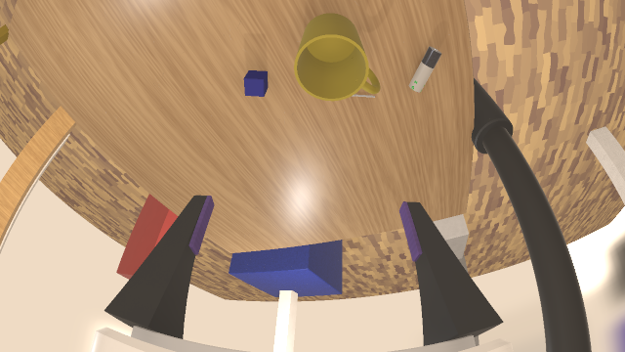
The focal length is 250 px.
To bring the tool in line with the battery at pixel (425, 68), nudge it right.
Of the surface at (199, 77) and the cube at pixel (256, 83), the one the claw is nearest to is the cube at pixel (256, 83).
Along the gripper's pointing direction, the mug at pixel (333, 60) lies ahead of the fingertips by 27.3 centimeters.
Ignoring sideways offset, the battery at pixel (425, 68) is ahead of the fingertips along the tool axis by 25.0 centimeters.
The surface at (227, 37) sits 30.6 centimeters from the gripper's fingertips.
